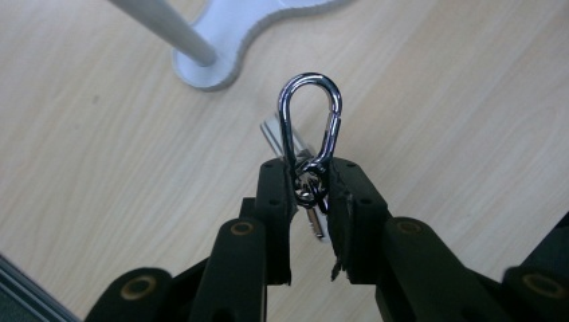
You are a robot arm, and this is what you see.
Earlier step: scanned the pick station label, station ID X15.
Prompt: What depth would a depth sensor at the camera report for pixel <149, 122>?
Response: 11.0 inches

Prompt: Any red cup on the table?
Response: No, no red cup.

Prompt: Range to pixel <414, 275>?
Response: 2.1 inches

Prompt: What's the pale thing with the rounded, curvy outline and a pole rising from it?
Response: It looks like the base of a white stand.

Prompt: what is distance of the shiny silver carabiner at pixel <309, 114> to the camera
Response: 10.3 inches

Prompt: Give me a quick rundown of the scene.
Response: A black two-finger gripper is holding a shiny silver carabiner clip above a light wood-grain surface. Another silvery piece shows behind the clip, and a white stand with a pole is at the top of the view.

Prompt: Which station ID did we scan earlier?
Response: The scanned station ID was X15.

